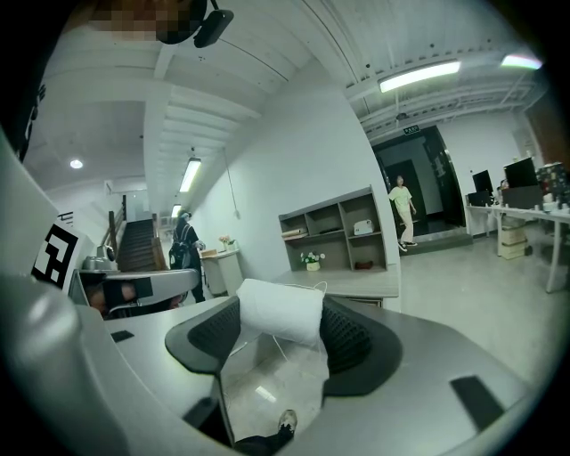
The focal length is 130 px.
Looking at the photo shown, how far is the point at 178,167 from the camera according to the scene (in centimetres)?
204.1

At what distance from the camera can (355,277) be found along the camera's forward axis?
0.821 m

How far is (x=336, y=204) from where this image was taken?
0.977m

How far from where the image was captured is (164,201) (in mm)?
2903

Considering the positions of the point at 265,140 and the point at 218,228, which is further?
the point at 218,228

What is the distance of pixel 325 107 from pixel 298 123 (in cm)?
30.1

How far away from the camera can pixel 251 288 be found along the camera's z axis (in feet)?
0.347

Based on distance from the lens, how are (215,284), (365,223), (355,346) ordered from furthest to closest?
(215,284) > (365,223) > (355,346)

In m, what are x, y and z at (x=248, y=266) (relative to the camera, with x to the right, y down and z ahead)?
(-0.552, 0.576, 2.021)

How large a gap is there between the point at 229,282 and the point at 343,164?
193.8 centimetres

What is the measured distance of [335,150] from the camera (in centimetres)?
97.3

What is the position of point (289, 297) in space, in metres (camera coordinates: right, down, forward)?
(0.004, 0.053, 0.099)

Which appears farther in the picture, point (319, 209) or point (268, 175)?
point (268, 175)

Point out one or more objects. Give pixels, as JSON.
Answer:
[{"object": "shoe", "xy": [288, 420]}]

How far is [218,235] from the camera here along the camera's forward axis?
2560mm

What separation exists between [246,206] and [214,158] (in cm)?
139.5

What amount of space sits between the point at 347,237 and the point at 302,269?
588mm

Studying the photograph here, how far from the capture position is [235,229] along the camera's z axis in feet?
6.850
